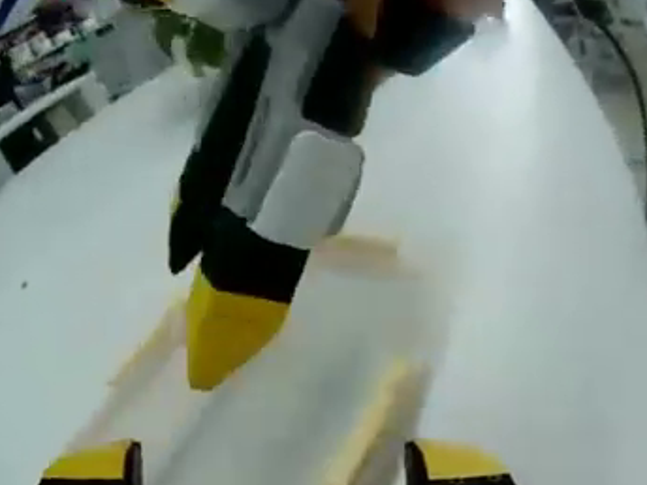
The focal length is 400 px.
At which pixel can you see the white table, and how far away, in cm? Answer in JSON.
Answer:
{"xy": [544, 185], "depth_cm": 30.7}

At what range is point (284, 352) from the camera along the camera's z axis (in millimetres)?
238

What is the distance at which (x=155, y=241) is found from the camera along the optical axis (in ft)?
1.212

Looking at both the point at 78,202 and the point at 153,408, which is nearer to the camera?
the point at 153,408

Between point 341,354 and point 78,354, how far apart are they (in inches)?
8.35

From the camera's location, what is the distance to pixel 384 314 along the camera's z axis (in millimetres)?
245

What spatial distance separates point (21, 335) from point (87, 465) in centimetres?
32.5

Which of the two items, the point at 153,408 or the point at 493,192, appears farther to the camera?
the point at 493,192

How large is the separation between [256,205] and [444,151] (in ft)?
1.048

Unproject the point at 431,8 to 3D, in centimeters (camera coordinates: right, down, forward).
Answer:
(3.7, -7.5, 11.0)

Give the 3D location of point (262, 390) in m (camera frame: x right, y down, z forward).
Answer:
(-0.034, 0.086, 0.220)

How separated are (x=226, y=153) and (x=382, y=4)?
8.5 cm

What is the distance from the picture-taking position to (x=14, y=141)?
2.426m

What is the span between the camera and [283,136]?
0.098 metres

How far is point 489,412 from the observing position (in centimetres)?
17.9

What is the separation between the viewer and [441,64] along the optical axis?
600 millimetres

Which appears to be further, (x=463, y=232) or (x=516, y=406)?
(x=463, y=232)

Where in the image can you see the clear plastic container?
(271,438)

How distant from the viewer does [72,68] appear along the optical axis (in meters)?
3.267
